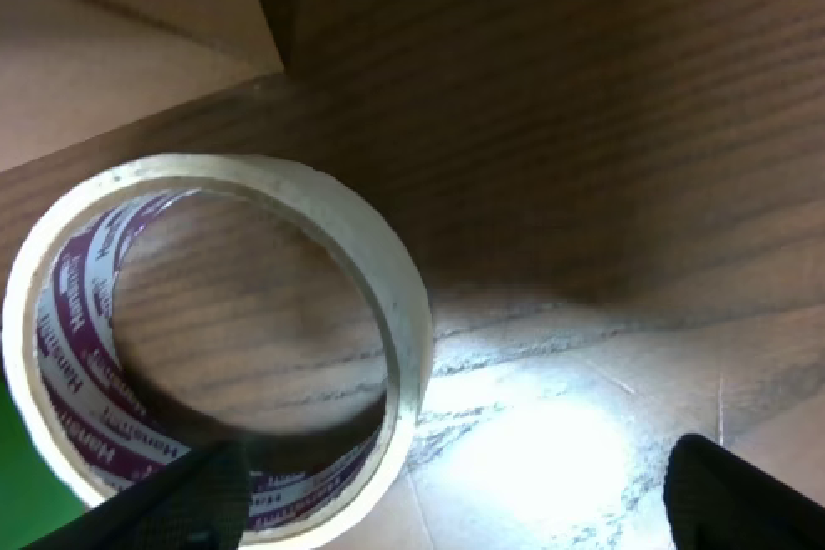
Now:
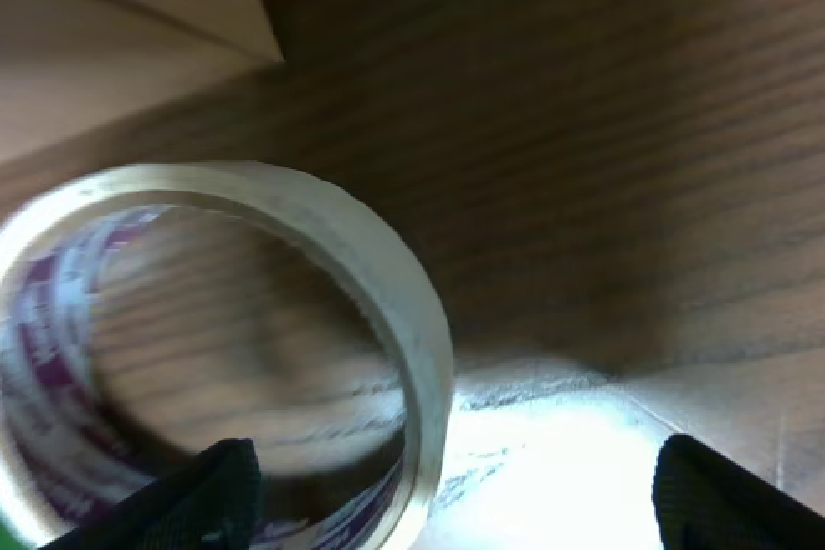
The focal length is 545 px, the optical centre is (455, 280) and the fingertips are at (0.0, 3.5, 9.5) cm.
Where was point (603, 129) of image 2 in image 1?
[566, 125]
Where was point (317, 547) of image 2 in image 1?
[312, 493]
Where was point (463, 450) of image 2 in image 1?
[442, 410]
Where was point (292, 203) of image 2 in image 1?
[293, 189]
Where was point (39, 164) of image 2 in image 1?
[75, 157]
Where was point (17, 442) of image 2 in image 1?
[53, 395]
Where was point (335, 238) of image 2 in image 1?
[330, 215]
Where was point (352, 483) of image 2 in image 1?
[343, 441]
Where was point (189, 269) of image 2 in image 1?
[205, 248]
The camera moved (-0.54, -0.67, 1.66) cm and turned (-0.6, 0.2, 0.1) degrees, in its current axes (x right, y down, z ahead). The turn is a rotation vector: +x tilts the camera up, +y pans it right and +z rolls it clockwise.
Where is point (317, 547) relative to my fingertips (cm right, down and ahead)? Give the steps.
In image 1: (312, 493)
Lens distortion: small
Corrected for the turn = (312, 493) rotated by (0.6, -0.2, -0.1) degrees = (311, 487)
Disparity in y = 487 - 547 = -60 px
Pixels from centre = 487 - 280 = 207 px
Depth = (focal length * move down - pixels from centre * move ahead) / disparity = (545 * (-0.67) - 207 * 1.66) / (-60) = (-365.15 - 343.62) / (-60) = -708.77 / (-60) = 11.8 cm
Right of the camera = (x - centre x) * depth / focal length = (317 - 455) * 11.8 / 545 = -3.0 cm
Down from the camera = (y - centre y) * depth / focal length = (547 - 280) * 11.8 / 545 = 5.8 cm
Offset = (right, down, depth) - fingertips = (-3.0, 5.8, 11.8) - (0.0, 3.5, 9.5) = (-3.0, 2.3, 2.3) cm
Between the fingers? no
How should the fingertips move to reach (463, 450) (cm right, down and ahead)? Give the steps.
In image 1: (442, 410)
Lens distortion: small
Corrected for the turn = (442, 410) rotated by (0.6, -0.2, -0.1) degrees = (440, 404)
Disparity in y = 404 - 450 = -46 px
Pixels from centre = 404 - 280 = 124 px
Depth = (focal length * move down - pixels from centre * move ahead) / disparity = (545 * (-0.67) - 124 * 1.66) / (-46) = (-365.15 - 205.84) / (-46) = -570.99 / (-46) = 12.4 cm
Right of the camera = (x - centre x) * depth / focal length = (463 - 455) * 12.4 / 545 = 0.2 cm
Down from the camera = (y - centre y) * depth / focal length = (450 - 280) * 12.4 / 545 = 3.9 cm
Offset = (right, down, depth) - fingertips = (0.2, 3.9, 12.4) - (0.0, 3.5, 9.5) = (0.2, 0.4, 2.9) cm
Between the fingers? no
